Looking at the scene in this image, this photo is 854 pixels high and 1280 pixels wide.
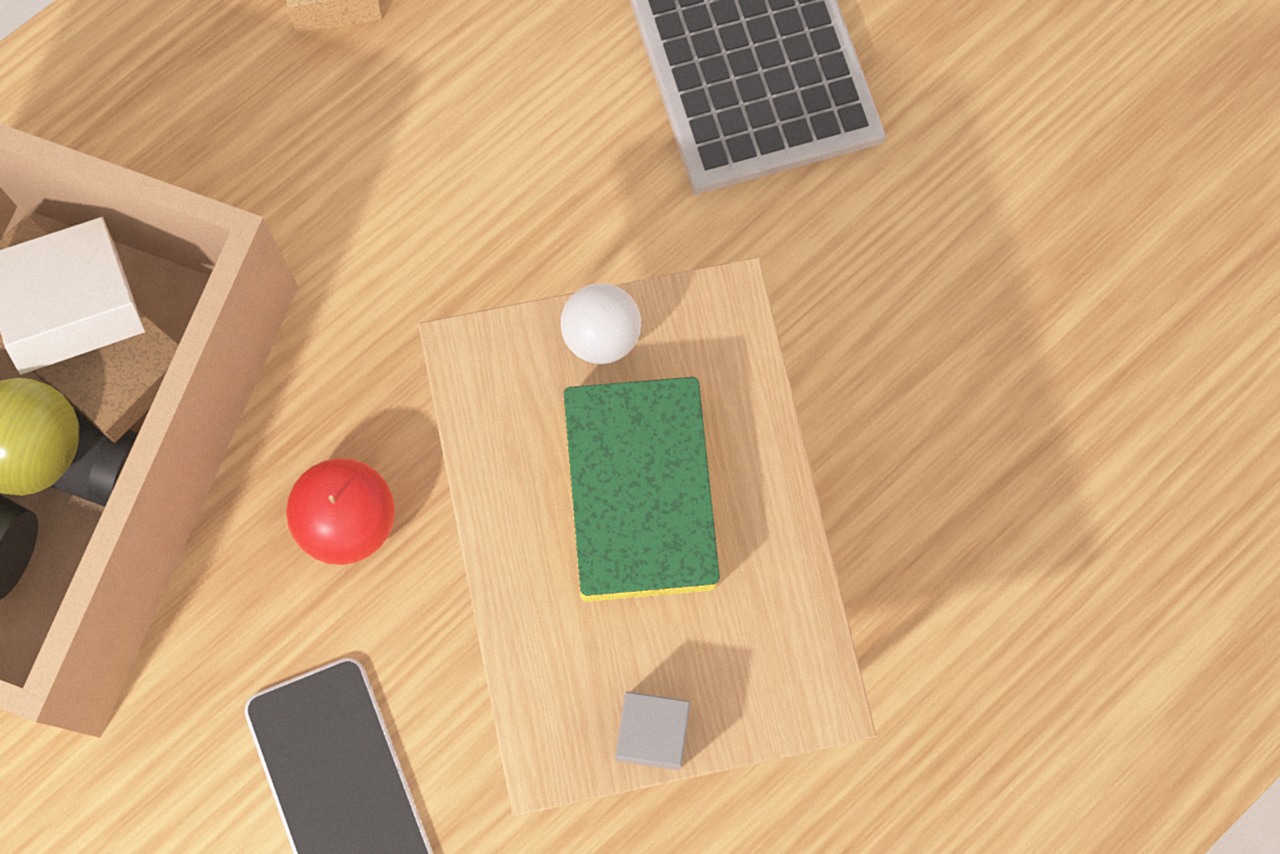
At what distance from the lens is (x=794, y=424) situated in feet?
2.99

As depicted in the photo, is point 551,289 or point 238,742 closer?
point 238,742

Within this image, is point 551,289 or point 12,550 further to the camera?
point 551,289

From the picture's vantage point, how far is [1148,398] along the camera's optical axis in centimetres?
106.8

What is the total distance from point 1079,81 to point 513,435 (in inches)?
18.90

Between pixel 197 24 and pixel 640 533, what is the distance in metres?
0.50

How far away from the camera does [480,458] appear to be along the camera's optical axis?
901 mm

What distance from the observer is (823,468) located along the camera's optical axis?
105.1cm

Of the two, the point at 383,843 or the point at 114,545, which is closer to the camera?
the point at 114,545

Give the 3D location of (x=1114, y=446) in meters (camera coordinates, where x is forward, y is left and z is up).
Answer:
(1.060, -0.297, -0.012)

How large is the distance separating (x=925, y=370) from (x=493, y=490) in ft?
1.04

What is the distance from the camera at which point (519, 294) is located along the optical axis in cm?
107.3

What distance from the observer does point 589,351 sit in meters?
0.89

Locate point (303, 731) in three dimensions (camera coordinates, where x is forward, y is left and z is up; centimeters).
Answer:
(99.4, 19.8, -17.9)

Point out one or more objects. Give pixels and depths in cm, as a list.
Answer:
- box [64,296]: 95.5 cm
- block [652,730]: 83.6 cm

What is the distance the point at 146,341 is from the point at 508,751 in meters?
0.33

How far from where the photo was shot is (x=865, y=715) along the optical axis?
873mm

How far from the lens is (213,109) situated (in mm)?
1099
